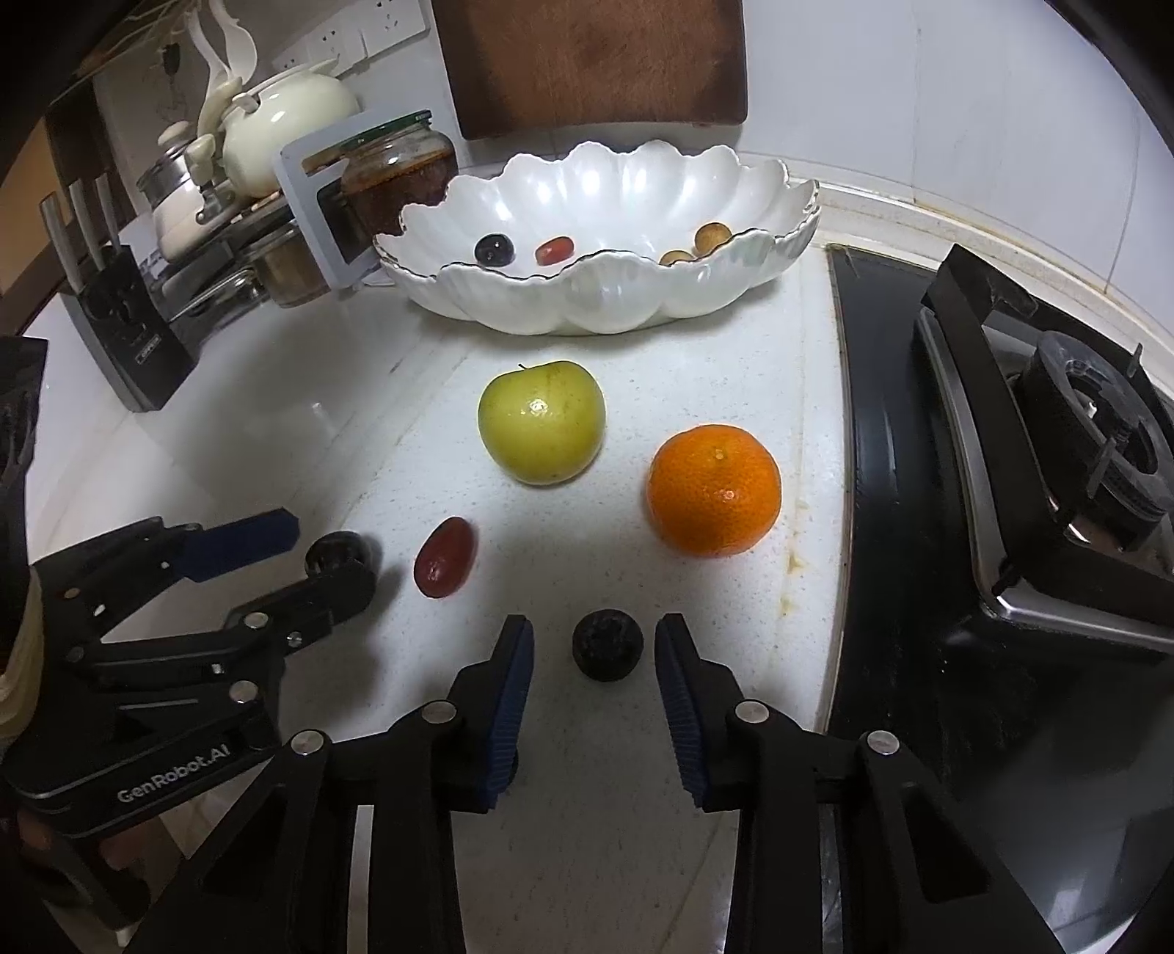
If paint floods the photo upward from the bottom, does the green apple stay clear of it longer than the small matte black fruit at pixel (608, 644)?
Answer:
Yes.
If someone viewed this photo upside down, would the orange at pixel (714, 489) look higher than the small matte black fruit at pixel (608, 644) to them?
Answer:
No.
If my eyes are on the red date and I'm where the camera is, should I glance right or left to spot the orange at pixel (714, 489)?
Answer:
Right.
